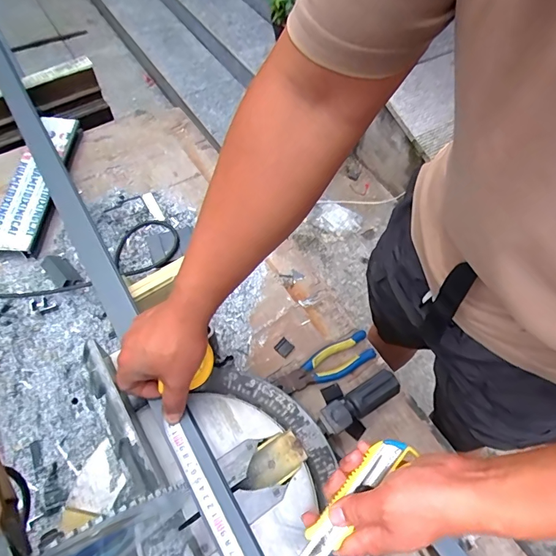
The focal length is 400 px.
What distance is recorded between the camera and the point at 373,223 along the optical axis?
168.9 centimetres

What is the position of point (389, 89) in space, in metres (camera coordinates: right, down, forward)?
(0.084, -0.143, 0.303)

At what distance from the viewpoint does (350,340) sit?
2.090ft

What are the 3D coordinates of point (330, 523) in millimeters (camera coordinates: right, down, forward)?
(51, 238, 386)

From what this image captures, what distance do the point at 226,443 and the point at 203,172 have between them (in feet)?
1.821

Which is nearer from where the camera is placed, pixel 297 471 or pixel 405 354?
pixel 297 471

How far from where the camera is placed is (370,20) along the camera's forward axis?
9.53 inches

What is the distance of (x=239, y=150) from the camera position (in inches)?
12.97

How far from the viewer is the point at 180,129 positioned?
0.908m

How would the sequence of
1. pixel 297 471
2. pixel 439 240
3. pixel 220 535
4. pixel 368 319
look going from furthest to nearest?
pixel 368 319, pixel 439 240, pixel 297 471, pixel 220 535

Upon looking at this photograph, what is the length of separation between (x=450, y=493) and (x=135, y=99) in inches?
94.57

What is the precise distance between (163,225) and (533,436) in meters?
0.722

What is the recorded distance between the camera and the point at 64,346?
0.623 metres

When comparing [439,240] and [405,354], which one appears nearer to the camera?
[439,240]

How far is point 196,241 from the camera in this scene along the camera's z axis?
1.248 ft

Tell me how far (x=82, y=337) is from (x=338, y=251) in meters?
1.131

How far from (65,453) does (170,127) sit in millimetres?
689

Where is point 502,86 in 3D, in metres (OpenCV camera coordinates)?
(0.133, -0.113, 0.236)

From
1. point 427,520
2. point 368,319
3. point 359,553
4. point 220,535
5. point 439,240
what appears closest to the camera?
point 427,520

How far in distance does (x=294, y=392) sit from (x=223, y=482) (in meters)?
0.175

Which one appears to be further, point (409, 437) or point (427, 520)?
point (409, 437)

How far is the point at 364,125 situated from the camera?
32.6 centimetres

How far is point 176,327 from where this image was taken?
1.349 feet
